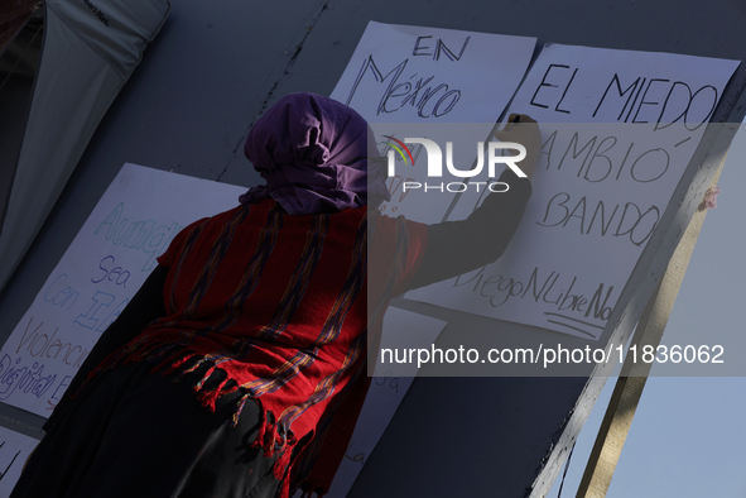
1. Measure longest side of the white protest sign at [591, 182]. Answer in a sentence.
The overall length of the white protest sign at [591, 182] works out to 0.66 m.
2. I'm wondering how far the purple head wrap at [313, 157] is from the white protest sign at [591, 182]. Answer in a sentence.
In the real scene, the white protest sign at [591, 182] and the purple head wrap at [313, 157] are separated by 0.65 m, point to point.
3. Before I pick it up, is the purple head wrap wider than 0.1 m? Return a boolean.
True
